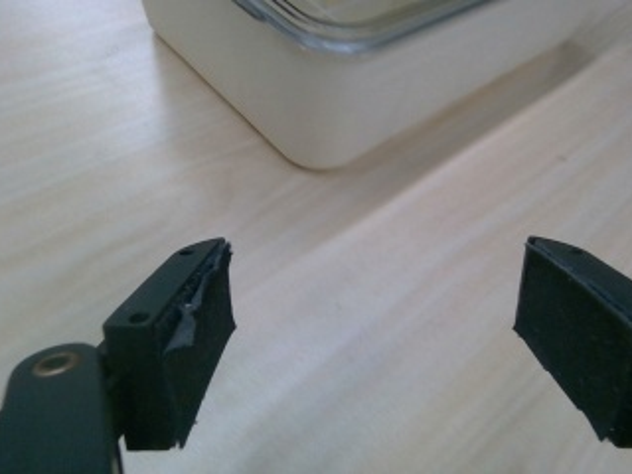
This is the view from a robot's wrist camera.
nearest to cam (the surface at (x=478, y=374)|the surface at (x=597, y=210)) - the surface at (x=478, y=374)
the surface at (x=498, y=425) z distance from camera - 16 centimetres
the surface at (x=334, y=344) camera depth - 18 centimetres
